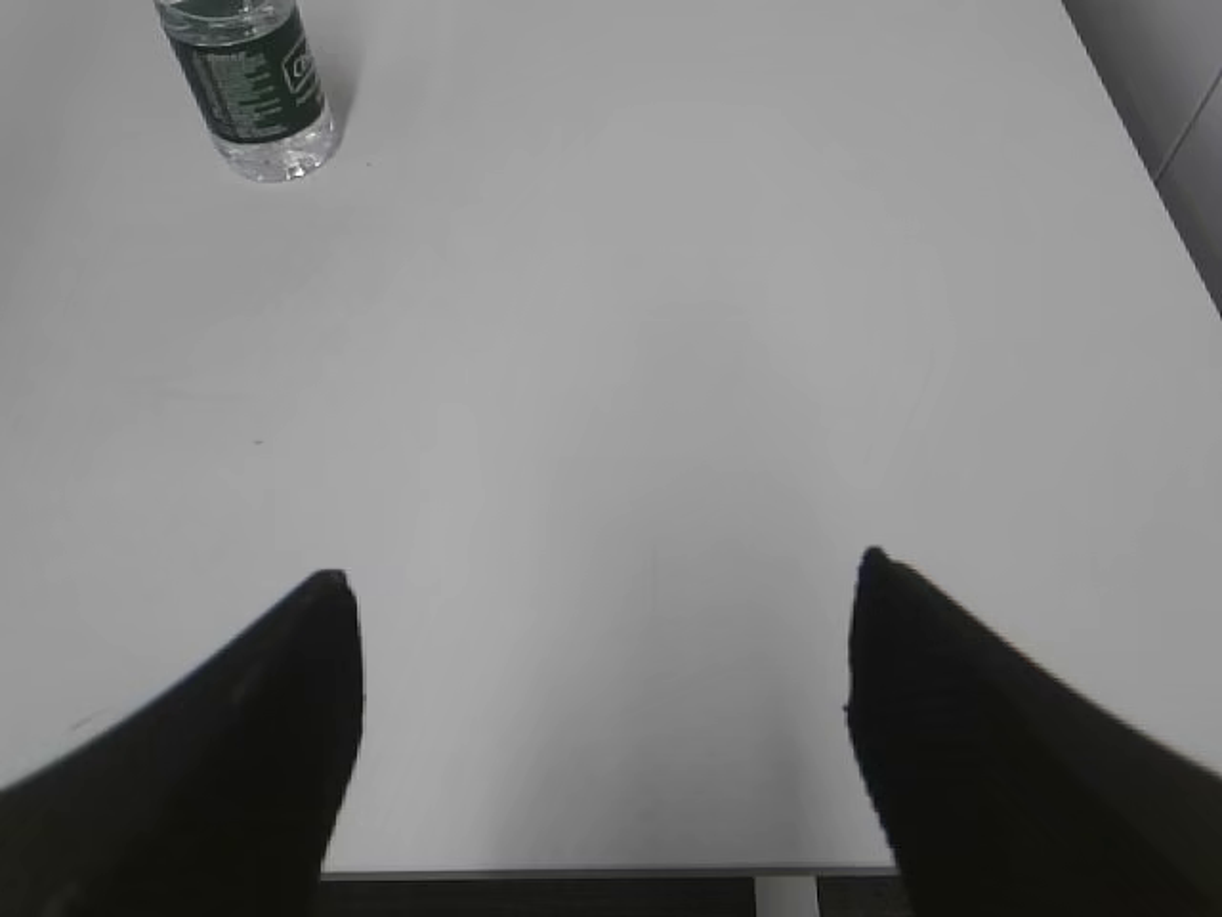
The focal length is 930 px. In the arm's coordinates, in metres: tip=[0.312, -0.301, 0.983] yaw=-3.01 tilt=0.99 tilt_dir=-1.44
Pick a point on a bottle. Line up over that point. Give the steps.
Bottle: pixel (251, 79)
Spot straight below the gripper: (598, 861)
Offset right in the image: about -0.157 m
Offset up in the image: about 0.325 m
Image right, in the arm's axes = (cos(yaw), sin(yaw)) = (cos(-3.01), sin(-3.01)) = (-0.991, -0.131)
Image up, in the arm's axes = (-sin(yaw), cos(yaw)) = (0.131, -0.991)
Move = offset right * image right + offset up * image up = -0.157 * (-0.991, -0.131) + 0.325 * (0.131, -0.991) = (0.198, -0.302) m
New position = tip + move = (0.312, -0.301) + (0.198, -0.302) = (0.510, -0.603) m
Distance to move = sqrt(0.198^2 + (-0.302)^2) = 0.361 m
Lined up already (within 0.02 m)? 0.361 >= 0.02, so no
